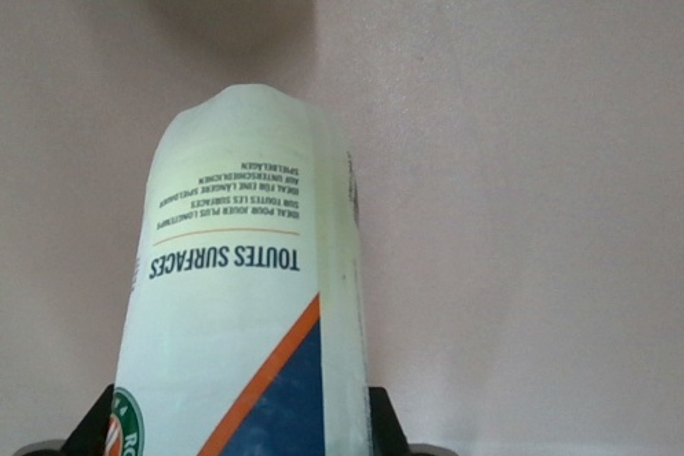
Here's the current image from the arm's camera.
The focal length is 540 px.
In the wrist view, the vertical jog that puts the tool tip in line with the can at x=240, y=345 is 4 centimetres up.
Along the camera's viewing axis, the can at x=240, y=345 is 12 centimetres out.
